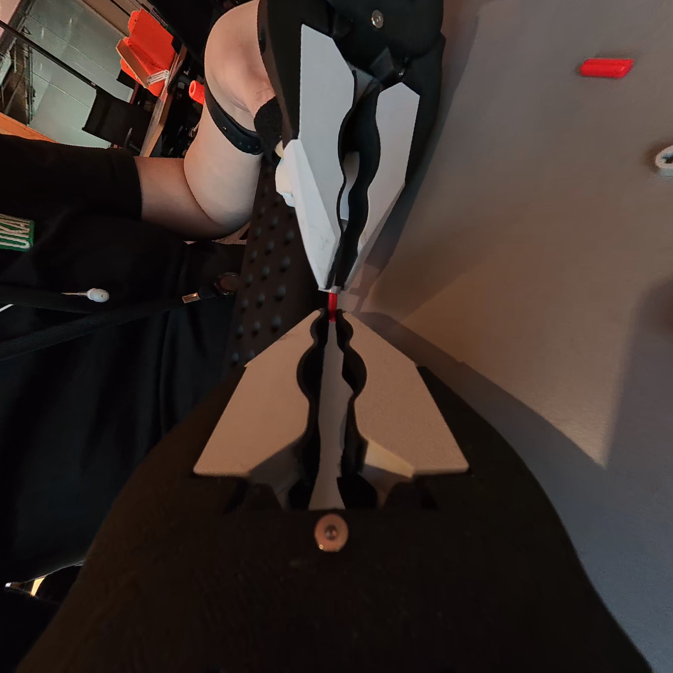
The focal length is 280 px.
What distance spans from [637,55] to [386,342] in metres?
0.132

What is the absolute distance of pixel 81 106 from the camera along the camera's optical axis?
13.017 feet

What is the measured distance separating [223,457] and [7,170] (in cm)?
36.4

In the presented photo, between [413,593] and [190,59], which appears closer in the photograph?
[413,593]

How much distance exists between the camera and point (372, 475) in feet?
0.235

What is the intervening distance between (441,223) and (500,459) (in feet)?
0.364

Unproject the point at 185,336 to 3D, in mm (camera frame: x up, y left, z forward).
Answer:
(0, 142, 267)

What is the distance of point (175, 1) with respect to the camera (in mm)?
1528

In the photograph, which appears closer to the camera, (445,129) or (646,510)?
(646,510)

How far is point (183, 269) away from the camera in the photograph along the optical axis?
300 mm

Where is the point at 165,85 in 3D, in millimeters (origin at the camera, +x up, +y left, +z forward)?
(1762, 1197, 1981)

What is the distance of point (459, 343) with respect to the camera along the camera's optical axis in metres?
0.118

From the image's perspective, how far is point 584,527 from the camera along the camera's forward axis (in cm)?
8.0

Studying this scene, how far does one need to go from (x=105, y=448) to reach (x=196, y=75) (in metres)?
2.858

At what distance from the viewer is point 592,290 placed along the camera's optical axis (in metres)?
0.092

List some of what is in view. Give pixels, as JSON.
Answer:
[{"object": "small pin", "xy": [332, 305]}]

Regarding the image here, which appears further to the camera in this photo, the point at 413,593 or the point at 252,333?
the point at 252,333

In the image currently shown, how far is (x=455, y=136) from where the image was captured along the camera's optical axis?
144 millimetres
